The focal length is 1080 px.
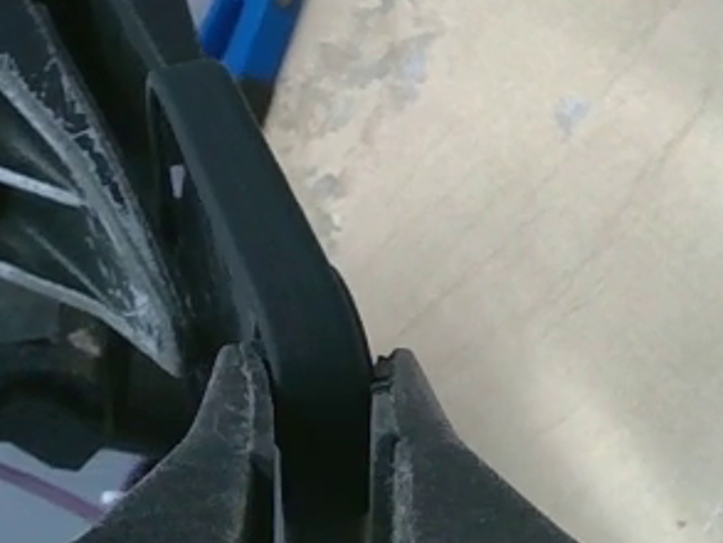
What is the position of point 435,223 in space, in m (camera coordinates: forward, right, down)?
(0.456, 0.031, -0.021)

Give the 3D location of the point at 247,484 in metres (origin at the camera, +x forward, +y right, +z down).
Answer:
(0.094, -0.010, 0.019)

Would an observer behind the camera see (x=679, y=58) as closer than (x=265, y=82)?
Yes

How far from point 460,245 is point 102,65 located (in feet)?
0.82

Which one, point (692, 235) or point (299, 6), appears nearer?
point (692, 235)

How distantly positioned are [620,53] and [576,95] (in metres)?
0.02

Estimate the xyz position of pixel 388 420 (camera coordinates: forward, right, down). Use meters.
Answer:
(0.112, 0.003, 0.015)

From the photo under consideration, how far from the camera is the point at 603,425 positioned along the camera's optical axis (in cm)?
36.0

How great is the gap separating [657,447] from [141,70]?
21.8cm

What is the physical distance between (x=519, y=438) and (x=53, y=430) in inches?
8.09

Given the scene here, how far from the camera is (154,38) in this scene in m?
0.20

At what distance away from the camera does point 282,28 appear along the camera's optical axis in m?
0.59

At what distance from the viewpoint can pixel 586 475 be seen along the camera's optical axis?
0.36 metres

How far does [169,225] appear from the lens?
0.615ft

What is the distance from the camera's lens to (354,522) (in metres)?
0.13

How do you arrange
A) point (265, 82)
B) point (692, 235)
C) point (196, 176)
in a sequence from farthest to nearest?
point (265, 82), point (692, 235), point (196, 176)

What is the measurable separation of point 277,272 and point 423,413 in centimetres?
2.8

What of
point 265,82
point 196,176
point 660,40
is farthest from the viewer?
point 265,82

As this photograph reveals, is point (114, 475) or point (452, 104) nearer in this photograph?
point (452, 104)

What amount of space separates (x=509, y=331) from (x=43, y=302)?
7.92 inches

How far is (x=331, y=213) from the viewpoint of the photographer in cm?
52.1

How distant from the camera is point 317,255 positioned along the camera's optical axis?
0.13 metres

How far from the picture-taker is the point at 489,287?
1.380 ft
